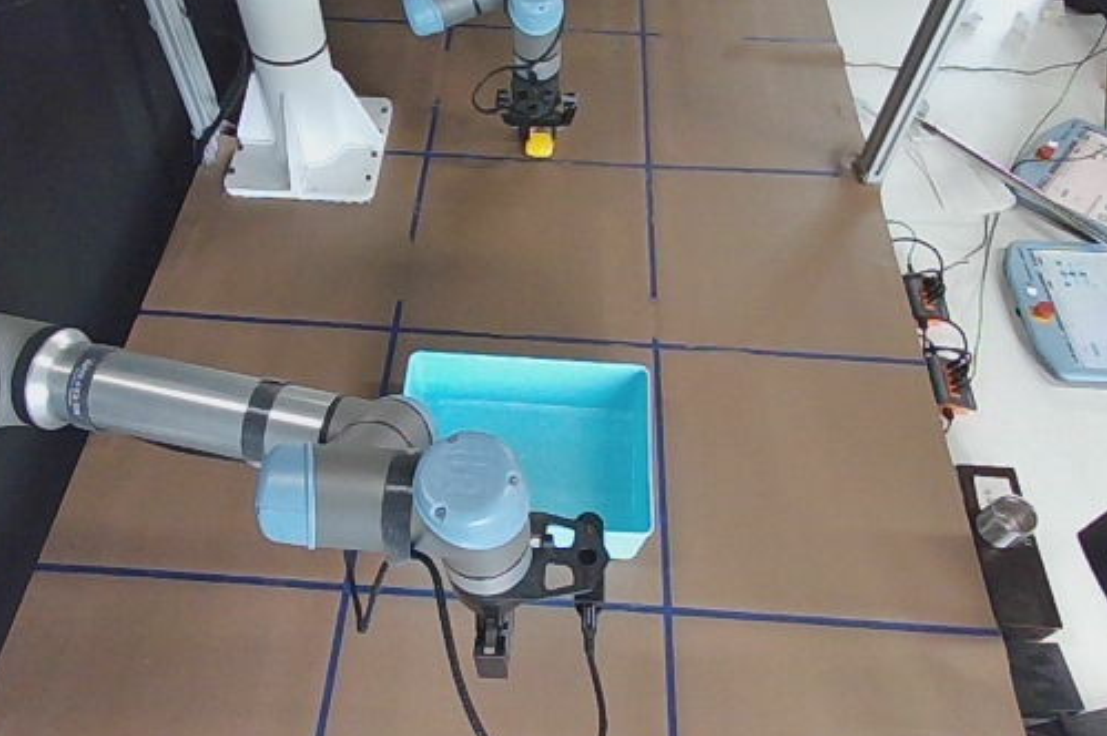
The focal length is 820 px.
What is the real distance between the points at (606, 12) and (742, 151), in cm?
49.3
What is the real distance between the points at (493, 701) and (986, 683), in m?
0.575
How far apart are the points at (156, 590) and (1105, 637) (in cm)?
123.8
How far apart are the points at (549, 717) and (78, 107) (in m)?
1.072
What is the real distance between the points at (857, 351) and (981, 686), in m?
0.480
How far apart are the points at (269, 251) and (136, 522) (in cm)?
48.8
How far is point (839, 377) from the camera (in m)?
1.208
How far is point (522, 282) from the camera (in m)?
1.308
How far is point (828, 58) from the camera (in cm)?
164.1
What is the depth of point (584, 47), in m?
1.673
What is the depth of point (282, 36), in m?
1.237
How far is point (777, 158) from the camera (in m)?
1.487
